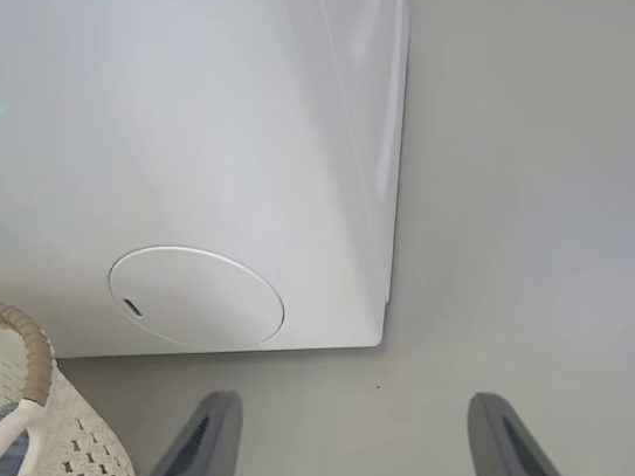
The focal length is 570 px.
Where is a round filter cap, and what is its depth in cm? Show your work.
Pixel: (198, 296)
Edges: (109, 270), (280, 327)
Span in pixels = sqrt((280 - 109)^2 + (327 - 270)^2) = 180 px
Actual span: about 10.6 cm
Distance = focal length * actual span / span in pixels = 570 * 10.6 / 180 = 33.6 cm
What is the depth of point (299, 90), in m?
0.22
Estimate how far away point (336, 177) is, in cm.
25.9
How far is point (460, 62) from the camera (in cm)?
55.2
